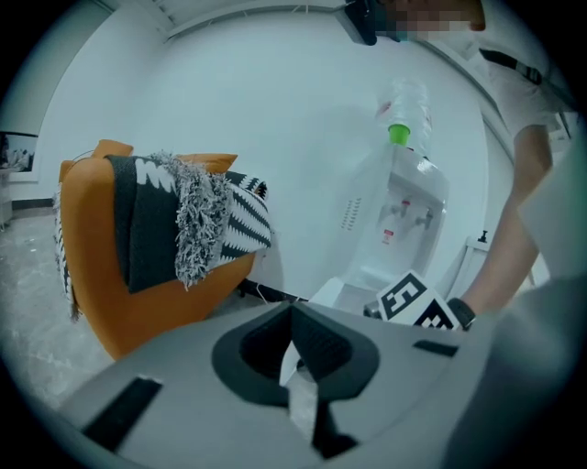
[request] which is nearer, the point at <204, 203> or the point at <408, 160>
Answer in JSON.
[reply] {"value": "point at <204, 203>"}
[request] which is nearer, the point at <264, 186> or the point at <387, 299>
Answer in JSON.
[reply] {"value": "point at <387, 299>"}
[request] which is nearer, the point at <342, 247> or the point at <313, 251>
Answer in JSON.
[reply] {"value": "point at <342, 247>"}
[request] In this picture, how far from the camera is the point at <179, 305> (mm)? No need to be exact. Answer in JSON.
[reply] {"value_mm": 225}
[request] Distance from the point at <342, 247> to the point at <313, 251> (mm)? No need to be exact. Answer in JSON.
[reply] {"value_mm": 222}
